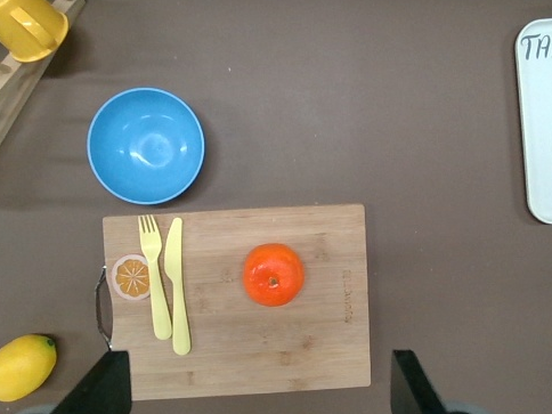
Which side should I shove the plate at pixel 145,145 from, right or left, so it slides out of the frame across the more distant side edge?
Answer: Left.
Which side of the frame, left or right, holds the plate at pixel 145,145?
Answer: Left.
